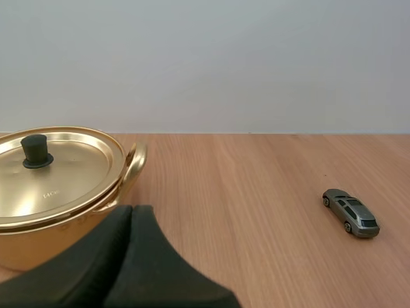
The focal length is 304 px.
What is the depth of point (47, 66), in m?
0.457
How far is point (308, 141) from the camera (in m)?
0.478
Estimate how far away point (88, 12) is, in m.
0.415
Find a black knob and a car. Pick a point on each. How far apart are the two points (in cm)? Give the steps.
Black knob: pixel (36, 150), depth ≈ 27.1 cm
Car: pixel (352, 214), depth ≈ 30.3 cm
Offset in the image plane ≈ 31.3 cm
Depth offset = 30.3 - 27.1 = 3.2 cm
Total distance = sqrt(offset in the image plane^2 + depth offset^2) = sqrt(31.3^2 + 3.2^2) = 31.5 cm
